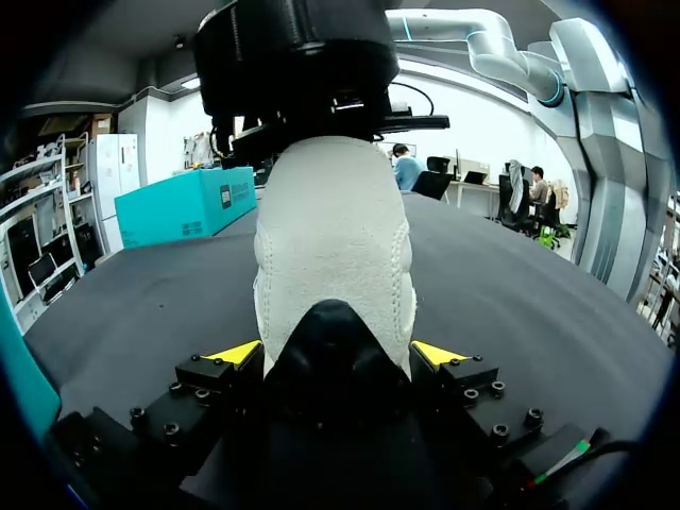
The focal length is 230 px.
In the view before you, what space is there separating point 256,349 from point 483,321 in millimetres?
167

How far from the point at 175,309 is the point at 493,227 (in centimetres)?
57.6

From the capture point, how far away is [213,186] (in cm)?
40.6

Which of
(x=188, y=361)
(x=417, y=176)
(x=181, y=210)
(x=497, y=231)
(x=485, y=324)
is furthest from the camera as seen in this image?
(x=417, y=176)

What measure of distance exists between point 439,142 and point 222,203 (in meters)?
3.487

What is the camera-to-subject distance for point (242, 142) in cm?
10.6

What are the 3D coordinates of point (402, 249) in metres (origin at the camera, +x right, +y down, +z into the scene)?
(0.025, -0.005, 0.087)

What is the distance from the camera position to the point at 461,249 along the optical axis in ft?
0.984

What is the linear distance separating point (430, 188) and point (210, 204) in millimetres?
2116

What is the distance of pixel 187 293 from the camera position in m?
0.204

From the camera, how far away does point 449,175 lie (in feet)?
6.469

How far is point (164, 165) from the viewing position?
8.306ft

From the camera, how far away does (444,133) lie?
9.269 ft

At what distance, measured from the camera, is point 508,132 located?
108.11 inches

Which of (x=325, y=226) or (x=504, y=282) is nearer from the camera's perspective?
(x=325, y=226)

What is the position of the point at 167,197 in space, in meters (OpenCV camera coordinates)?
(-0.353, -0.131, 0.351)

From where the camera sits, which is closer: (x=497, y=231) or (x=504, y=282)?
(x=504, y=282)

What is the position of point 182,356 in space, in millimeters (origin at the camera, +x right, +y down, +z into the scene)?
(-113, 70, 123)

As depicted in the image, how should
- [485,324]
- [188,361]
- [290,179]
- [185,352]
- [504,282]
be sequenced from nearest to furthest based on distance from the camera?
[188,361] < [290,179] < [185,352] < [485,324] < [504,282]

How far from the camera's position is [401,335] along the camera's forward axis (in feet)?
0.267

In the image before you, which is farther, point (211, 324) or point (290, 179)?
point (211, 324)

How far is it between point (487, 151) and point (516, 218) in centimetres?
171.1

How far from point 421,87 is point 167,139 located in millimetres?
4145
